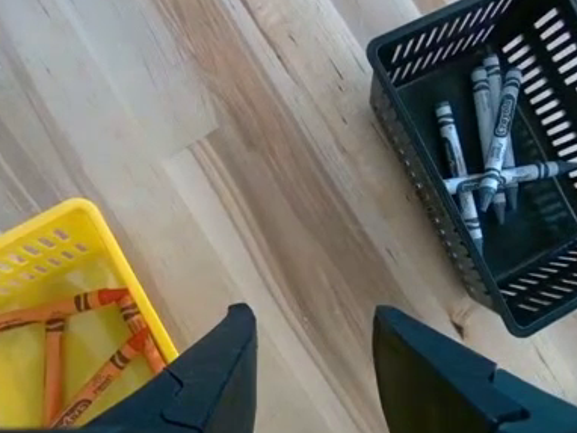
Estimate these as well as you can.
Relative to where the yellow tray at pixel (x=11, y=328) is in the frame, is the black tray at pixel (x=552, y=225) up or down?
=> Up.
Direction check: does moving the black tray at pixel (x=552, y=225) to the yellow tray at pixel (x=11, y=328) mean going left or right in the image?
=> Left.
